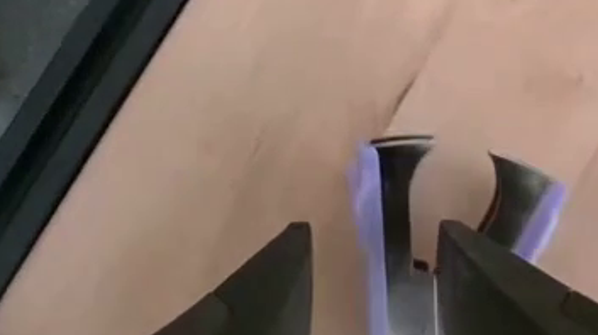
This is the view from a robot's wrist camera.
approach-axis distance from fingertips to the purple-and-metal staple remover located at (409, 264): 0.2 in
